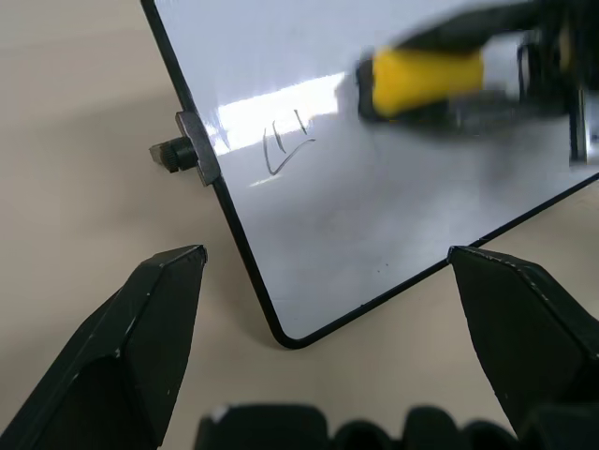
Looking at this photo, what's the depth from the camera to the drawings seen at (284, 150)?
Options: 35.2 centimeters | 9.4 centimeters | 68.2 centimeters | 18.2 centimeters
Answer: 18.2 centimeters
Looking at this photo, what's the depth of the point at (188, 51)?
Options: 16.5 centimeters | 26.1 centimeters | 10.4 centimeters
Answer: 16.5 centimeters
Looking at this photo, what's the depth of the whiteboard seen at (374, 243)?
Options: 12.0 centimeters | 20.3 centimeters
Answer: 20.3 centimeters
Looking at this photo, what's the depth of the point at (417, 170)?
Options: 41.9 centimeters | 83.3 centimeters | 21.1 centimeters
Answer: 21.1 centimeters
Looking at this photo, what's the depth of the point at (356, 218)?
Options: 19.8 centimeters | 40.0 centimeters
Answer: 19.8 centimeters
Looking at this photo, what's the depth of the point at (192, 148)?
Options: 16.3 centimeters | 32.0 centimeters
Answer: 16.3 centimeters
